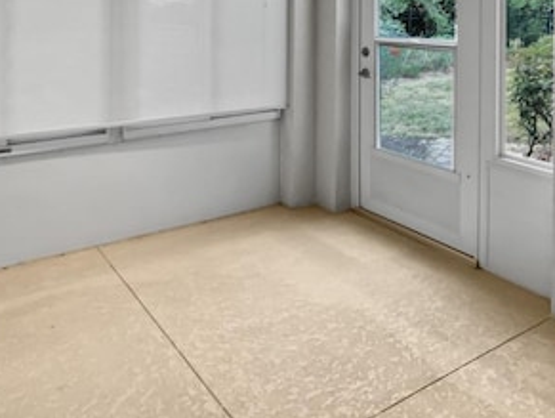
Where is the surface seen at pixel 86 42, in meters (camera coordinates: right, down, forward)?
(-0.99, -0.86, 2.96)

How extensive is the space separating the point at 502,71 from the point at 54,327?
2.35 meters

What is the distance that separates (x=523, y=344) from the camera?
2452 mm

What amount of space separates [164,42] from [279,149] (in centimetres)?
111

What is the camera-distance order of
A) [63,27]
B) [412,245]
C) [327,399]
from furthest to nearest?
1. [412,245]
2. [63,27]
3. [327,399]

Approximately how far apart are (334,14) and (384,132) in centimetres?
80

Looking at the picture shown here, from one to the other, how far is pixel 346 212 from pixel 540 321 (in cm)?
151

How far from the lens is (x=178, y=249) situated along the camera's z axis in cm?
332

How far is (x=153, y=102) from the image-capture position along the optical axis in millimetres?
3274

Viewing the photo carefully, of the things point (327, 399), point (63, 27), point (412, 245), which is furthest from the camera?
point (412, 245)

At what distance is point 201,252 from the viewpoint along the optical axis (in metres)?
3.27

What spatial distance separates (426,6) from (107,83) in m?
1.77

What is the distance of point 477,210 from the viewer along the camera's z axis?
312cm

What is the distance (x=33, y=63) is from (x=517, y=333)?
2.50m

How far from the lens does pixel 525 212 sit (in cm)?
288

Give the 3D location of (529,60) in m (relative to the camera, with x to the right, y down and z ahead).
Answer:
(1.16, -0.70, 2.75)

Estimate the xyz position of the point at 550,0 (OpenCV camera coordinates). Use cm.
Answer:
(120, -92, 259)

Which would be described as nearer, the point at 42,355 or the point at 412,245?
the point at 42,355

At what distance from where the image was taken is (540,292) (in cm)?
285

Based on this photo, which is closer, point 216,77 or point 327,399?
point 327,399

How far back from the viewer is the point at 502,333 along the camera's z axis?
2530 millimetres

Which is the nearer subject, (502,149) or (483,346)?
(483,346)

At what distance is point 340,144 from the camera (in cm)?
383
